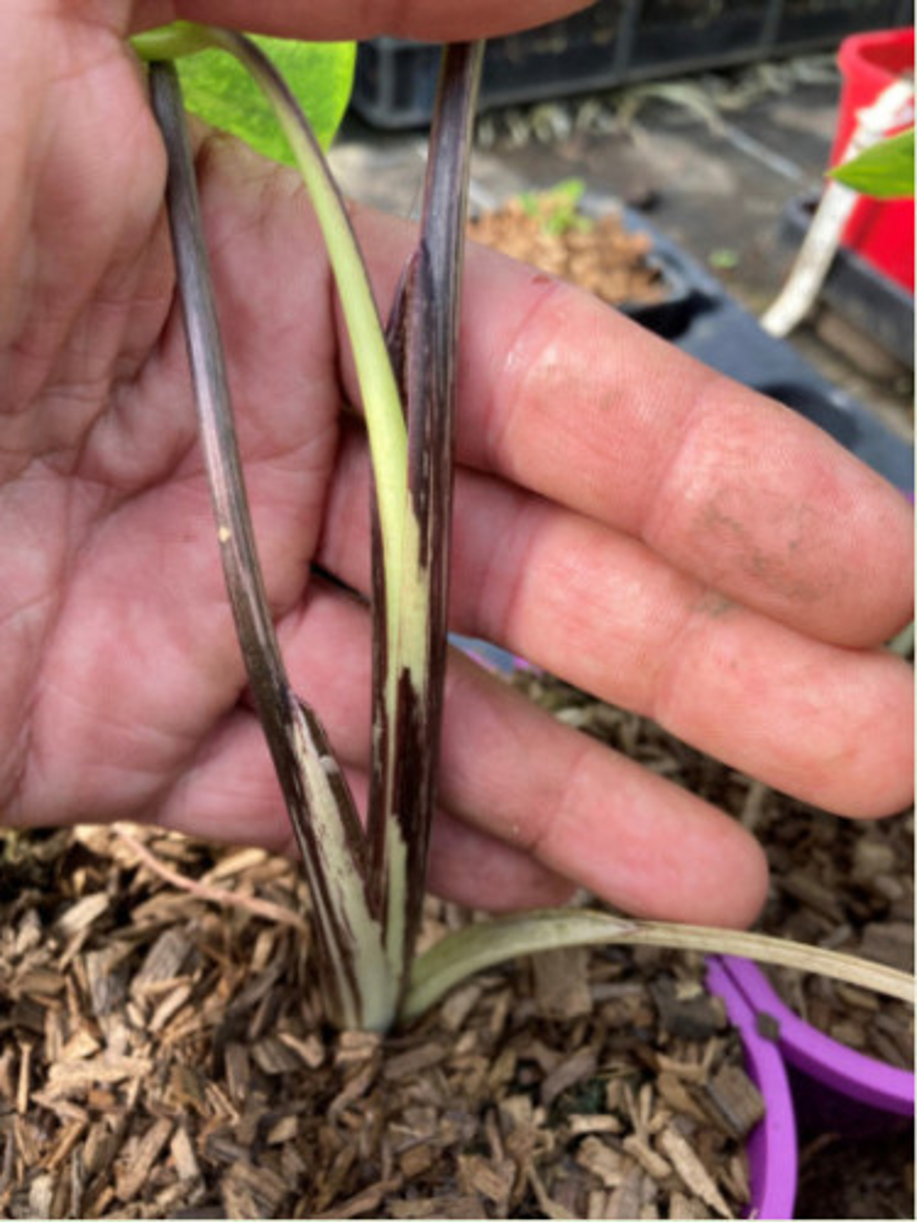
Tell me how far into the scene the plant stem near (260, 643) sits, measured from the camera. Measure in cm. Answer in JSON. -> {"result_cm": 25.8}
what's the real distance the point at (13, 380) to the plant stem near (260, 643)
Measure in cm. Answer in JSON. -> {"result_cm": 4.9}
distance camera the point at (13, 380)
Measure in cm. Answer in JSON. -> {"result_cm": 26.4}
